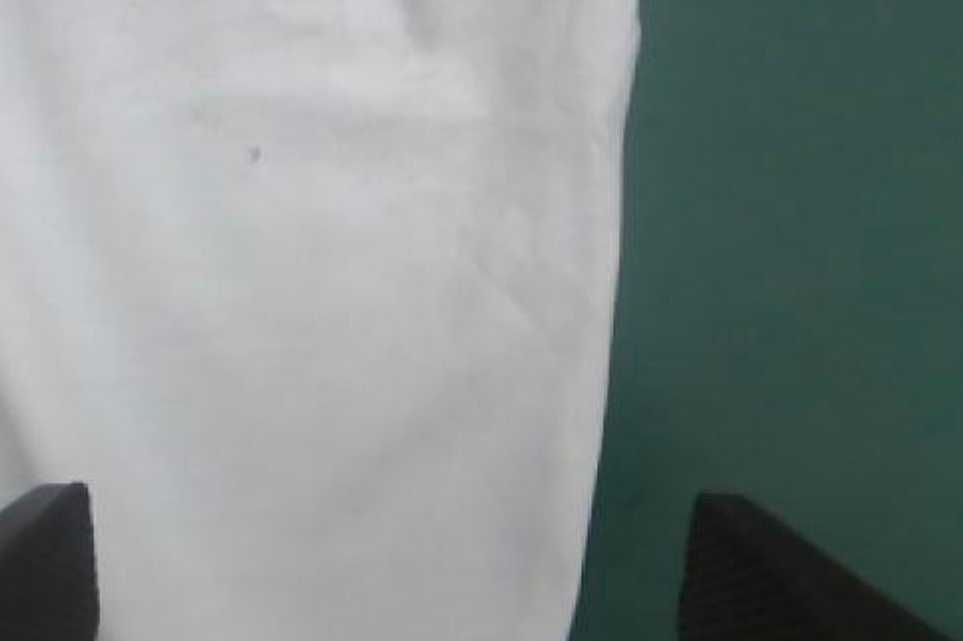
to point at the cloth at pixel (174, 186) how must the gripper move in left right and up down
5 centimeters to the left / 2 centimeters up
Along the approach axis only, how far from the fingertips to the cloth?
approximately 11 centimeters
